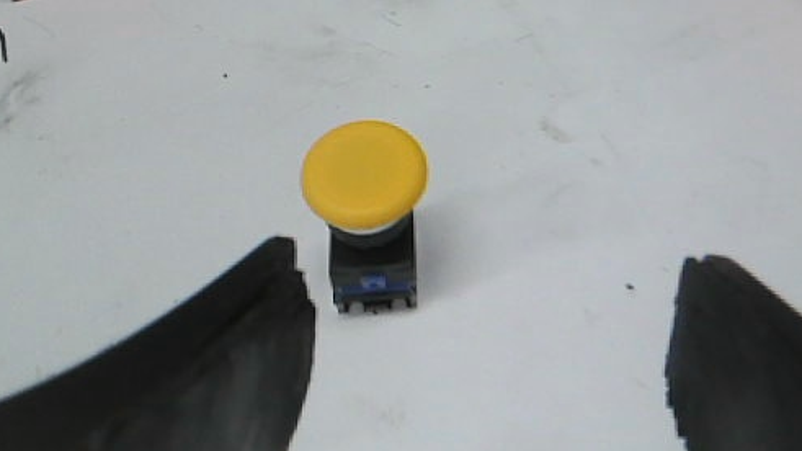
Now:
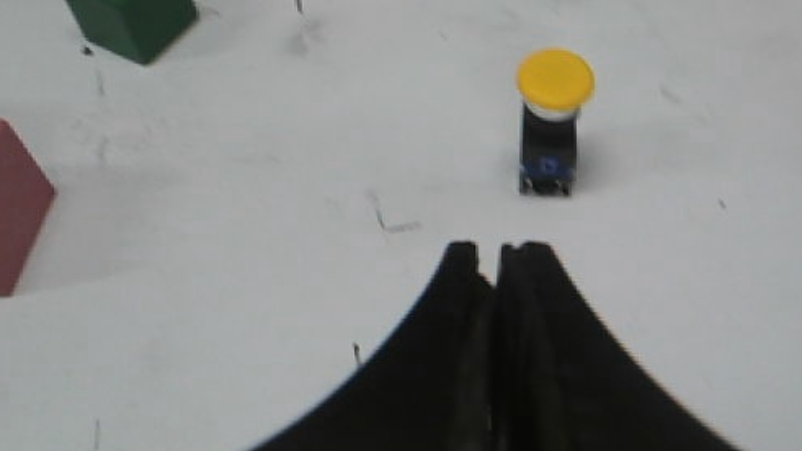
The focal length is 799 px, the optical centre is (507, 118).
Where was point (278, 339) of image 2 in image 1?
out of view
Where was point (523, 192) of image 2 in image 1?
[345, 311]
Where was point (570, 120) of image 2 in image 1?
[400, 222]
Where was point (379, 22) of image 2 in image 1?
[134, 60]
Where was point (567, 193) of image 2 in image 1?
[411, 304]
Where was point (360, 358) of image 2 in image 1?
out of view
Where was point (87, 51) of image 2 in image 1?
out of view
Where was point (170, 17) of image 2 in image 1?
out of view
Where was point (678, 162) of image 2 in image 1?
[571, 237]
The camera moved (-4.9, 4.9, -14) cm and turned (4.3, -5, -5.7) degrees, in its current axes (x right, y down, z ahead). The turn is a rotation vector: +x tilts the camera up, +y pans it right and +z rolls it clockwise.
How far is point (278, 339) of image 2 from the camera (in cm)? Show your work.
Same point in image 1: out of view, so can't triangulate
Depth by eye ≈ 36.7 cm
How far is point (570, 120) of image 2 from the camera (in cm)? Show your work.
Same point in image 1: (400, 222)
Lens distortion: small
With the camera's turn undone = (400, 222) rotated by (-4.3, 5, 5.7) degrees = (457, 275)
Shift in y = 275 - 120 = 155 px
Pixels from centre = 275 - 118 = 157 px
Depth = (focal length · move down - pixels from centre · move ahead) / shift = (799 · 4.9 - 157 · (-14)) / 155 = (3915.1 - (-2198)) / 155 = 6113.1 / 155 = 39.4 cm
